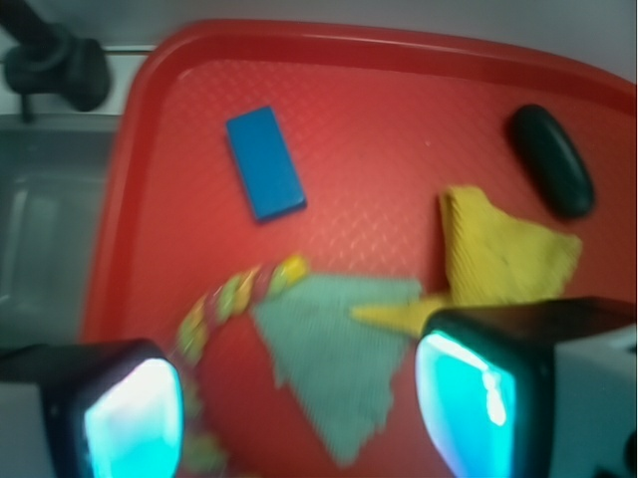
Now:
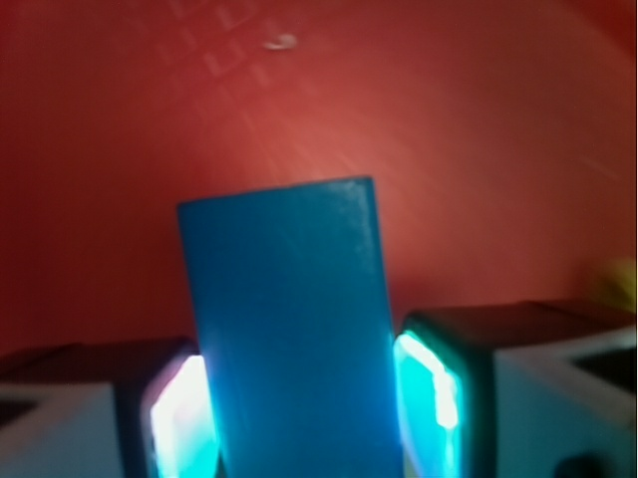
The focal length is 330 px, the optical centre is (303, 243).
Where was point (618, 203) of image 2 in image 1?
[459, 159]
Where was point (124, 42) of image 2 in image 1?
[208, 127]
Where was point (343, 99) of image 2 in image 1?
[301, 136]
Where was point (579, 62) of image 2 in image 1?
[417, 95]
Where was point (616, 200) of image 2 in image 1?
[457, 158]
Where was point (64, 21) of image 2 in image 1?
[181, 121]
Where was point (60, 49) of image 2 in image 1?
[181, 133]
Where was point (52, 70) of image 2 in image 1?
[178, 142]
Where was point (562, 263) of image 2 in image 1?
[430, 194]
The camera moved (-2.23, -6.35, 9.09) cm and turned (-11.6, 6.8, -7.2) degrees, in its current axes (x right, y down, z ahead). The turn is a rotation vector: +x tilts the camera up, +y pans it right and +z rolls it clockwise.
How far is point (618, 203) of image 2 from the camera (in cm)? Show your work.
In image 1: (459, 159)
Lens distortion: too large to triangulate
Depth by eye ~ 9.3 cm
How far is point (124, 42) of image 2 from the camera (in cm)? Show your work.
In image 1: (208, 127)
Lens distortion: too large to triangulate
Depth by eye ~ 7.4 cm
